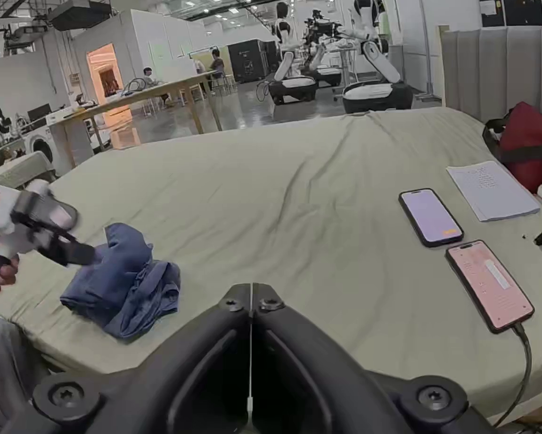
Of the spot at (26, 240) and the spot at (463, 154), the shallower in depth is the spot at (26, 240).
Along the camera's viewing axis, the spot at (96, 224) is twenty-five inches out.
Between the spot at (97, 83) and the spot at (174, 289), the one closer to the camera is the spot at (174, 289).
Seen from the camera, the spot at (459, 285) lies at a depth of twelve inches.
Measured point to point, the spot at (97, 83) and the spot at (463, 154) are three hundred forty-one inches apart.
Straight-line distance, the spot at (26, 240) to the spot at (60, 166): one hundred fifteen inches.
From the lens, the spot at (60, 166) is about ninety-one inches away.
